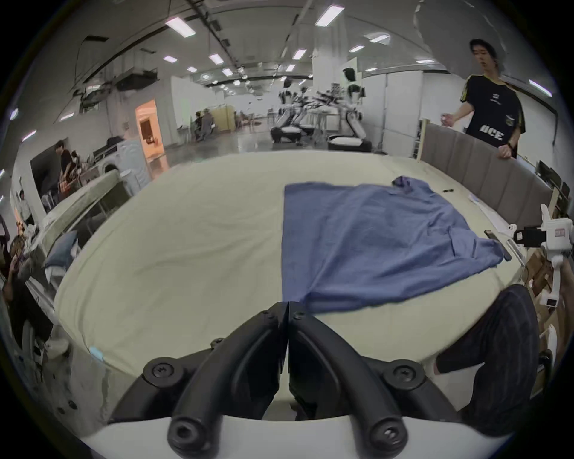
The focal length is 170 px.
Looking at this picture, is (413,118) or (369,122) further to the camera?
(369,122)

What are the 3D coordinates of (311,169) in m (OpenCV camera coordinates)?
(0.108, -0.274, 0.732)

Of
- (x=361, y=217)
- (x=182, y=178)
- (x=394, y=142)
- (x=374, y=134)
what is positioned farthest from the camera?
(x=374, y=134)

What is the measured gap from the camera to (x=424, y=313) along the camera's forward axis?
21.4cm

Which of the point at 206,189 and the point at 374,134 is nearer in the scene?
the point at 206,189

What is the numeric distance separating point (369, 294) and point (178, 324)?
1.065ft

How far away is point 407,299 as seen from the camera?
24.3cm

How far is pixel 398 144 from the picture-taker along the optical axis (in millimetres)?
2458

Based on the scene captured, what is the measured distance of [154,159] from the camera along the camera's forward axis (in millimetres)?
4271

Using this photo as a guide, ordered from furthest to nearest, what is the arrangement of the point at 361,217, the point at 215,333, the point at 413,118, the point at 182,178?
the point at 413,118 > the point at 182,178 > the point at 361,217 > the point at 215,333

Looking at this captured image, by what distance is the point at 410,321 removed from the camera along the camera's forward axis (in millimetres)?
209

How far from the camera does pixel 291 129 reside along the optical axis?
11.160 ft

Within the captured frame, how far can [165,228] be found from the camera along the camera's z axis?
42.0 cm

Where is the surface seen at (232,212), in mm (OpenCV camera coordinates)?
(-157, -52, 468)

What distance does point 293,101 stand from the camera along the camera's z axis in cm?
304.9

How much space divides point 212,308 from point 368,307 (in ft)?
0.848

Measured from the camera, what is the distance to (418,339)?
0.182m

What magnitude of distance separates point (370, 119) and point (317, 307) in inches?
169.70

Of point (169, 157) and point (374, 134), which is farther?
point (169, 157)

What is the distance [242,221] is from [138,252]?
30.9 cm

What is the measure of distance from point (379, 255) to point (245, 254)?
27.7 cm

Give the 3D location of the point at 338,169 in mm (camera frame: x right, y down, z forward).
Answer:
(242, -286, 745)

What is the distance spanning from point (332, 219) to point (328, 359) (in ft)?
1.221
